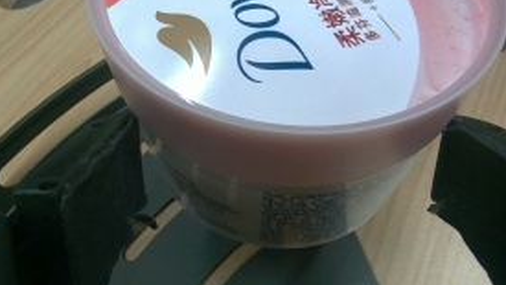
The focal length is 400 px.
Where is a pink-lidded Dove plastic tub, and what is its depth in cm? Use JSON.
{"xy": [302, 19], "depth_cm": 7.6}
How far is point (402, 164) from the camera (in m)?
0.085
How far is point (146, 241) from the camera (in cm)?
18.8
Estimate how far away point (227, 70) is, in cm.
7.0
